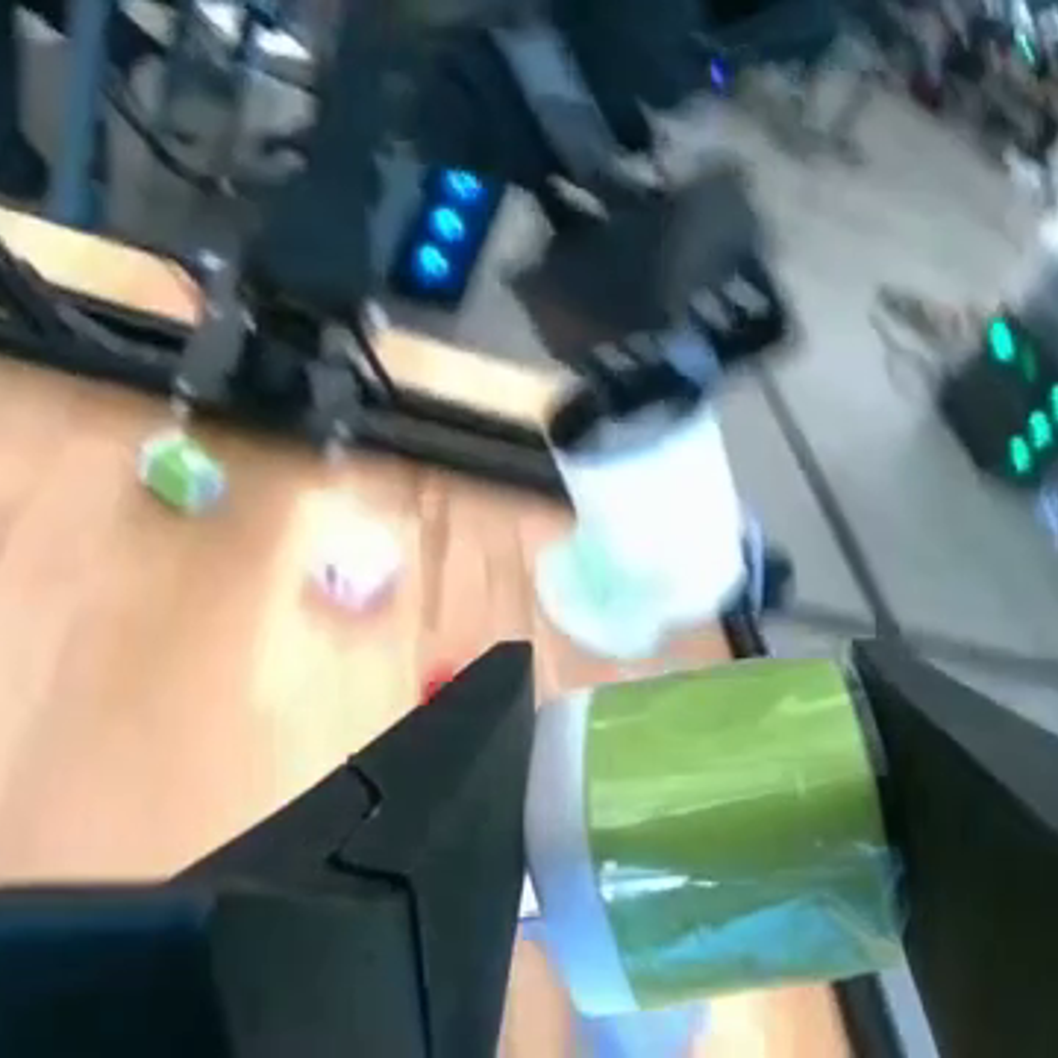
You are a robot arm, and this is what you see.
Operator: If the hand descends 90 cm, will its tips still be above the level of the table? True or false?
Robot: false
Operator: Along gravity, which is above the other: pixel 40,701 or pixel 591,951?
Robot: pixel 591,951
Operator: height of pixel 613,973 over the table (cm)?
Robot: approx. 36.3 cm
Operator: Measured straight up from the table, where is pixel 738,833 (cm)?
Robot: approx. 38.0 cm
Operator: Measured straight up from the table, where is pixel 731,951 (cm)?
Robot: approx. 37.0 cm
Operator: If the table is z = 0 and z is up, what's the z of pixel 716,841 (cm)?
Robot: approx. 37.8 cm
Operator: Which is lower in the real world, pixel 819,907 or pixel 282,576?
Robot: pixel 282,576
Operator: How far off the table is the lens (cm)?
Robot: approx. 44.7 cm
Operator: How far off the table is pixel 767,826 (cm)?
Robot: approx. 38.1 cm
